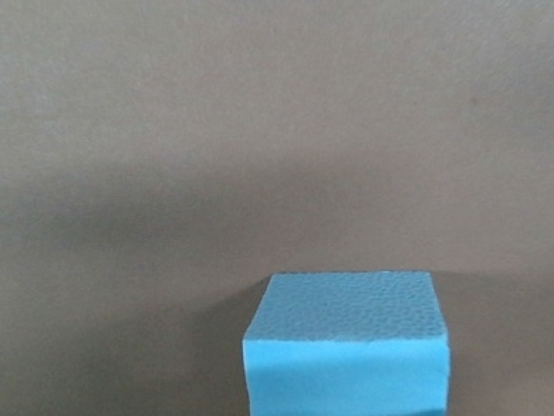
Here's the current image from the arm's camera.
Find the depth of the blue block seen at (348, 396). 14.5 centimeters.
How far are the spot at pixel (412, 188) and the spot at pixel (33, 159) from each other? 14.1 centimeters.
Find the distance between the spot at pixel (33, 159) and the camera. 21.7 centimeters.
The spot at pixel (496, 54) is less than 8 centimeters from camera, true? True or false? False.
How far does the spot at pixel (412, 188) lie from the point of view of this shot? 19.8 centimeters.
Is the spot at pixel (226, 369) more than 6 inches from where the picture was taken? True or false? True.
